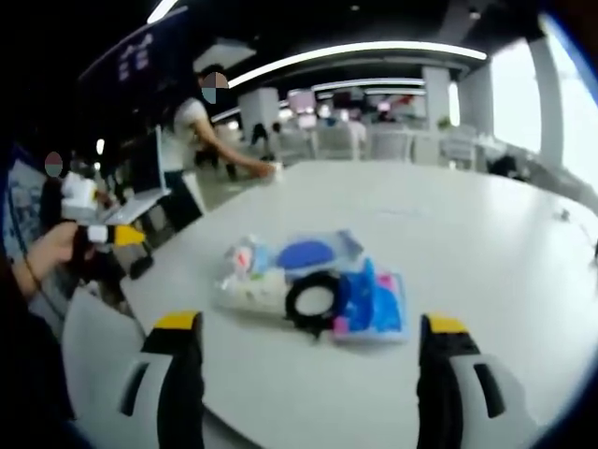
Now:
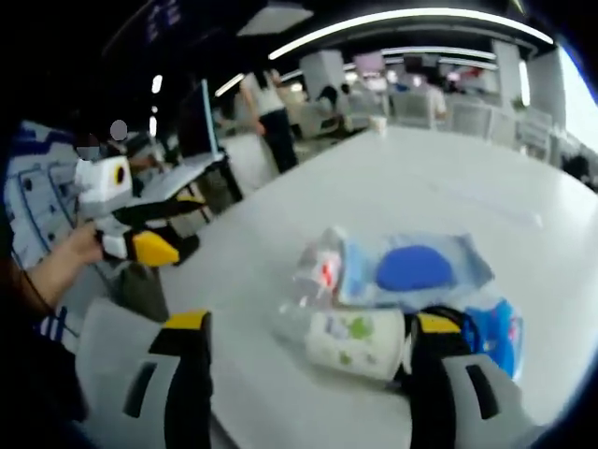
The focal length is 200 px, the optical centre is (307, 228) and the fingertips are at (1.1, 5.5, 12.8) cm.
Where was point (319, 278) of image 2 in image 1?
[237, 263]
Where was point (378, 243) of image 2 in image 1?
[280, 243]
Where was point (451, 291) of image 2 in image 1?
[331, 263]
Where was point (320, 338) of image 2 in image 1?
[234, 285]
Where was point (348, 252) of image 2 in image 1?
[257, 251]
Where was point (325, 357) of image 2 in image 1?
[238, 298]
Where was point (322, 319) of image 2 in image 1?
[236, 277]
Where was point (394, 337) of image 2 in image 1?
[277, 279]
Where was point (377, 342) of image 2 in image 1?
[266, 282]
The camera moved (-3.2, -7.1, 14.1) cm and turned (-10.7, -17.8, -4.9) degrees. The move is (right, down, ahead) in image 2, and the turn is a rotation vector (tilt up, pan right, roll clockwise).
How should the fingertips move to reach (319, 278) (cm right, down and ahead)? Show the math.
Match in image 1: (237, 263)
Lens distortion: small
With the camera's turn undone = (237, 263) rotated by (10.7, 17.8, 4.9) degrees = (301, 221)
Shift in y = 221 - 278 = -57 px
Pixels from centre = 221 - 228 = -7 px
Depth = (focal length * move down - pixels from centre * move ahead) / shift = (200 * (-7.1) - (-7) * 14.1) / (-57) = (-1420 - (-98.7)) / (-57) = -1321.3 / (-57) = 23.2 cm
Right of the camera = (x - centre x) * depth / focal length = (319 - 307) * 23.2 / 200 = 1.4 cm
Down from the camera = (y - centre y) * depth / focal length = (278 - 228) * 23.2 / 200 = 5.8 cm
Offset = (right, down, depth) - fingertips = (1.4, 5.8, 23.2) - (1.1, 5.5, 12.8) = (0.3, 0.3, 10.4) cm
Between the fingers? no
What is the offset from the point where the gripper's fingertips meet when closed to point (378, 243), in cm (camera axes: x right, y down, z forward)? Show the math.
Match in image 1: (280, 243)
Lens distortion: small
With the camera's turn undone = (280, 243) rotated by (10.7, 17.8, 4.9) degrees = (343, 206)
Shift in y = 206 - 243 = -37 px
Pixels from centre = 206 - 228 = -22 px
Depth = (focal length * move down - pixels from centre * move ahead) / shift = (200 * (-7.1) - (-22) * 14.1) / (-37) = (-1420 - (-310.2)) / (-37) = -1109.8 / (-37) = 30.0 cm
Right of the camera ≈ 11.3 cm
Down from the camera ≈ 2.4 cm
Offset = (right, down, depth) - fingertips = (11.3, 2.4, 30.0) - (1.1, 5.5, 12.8) = (10.2, -3.1, 17.2) cm
Between the fingers? no
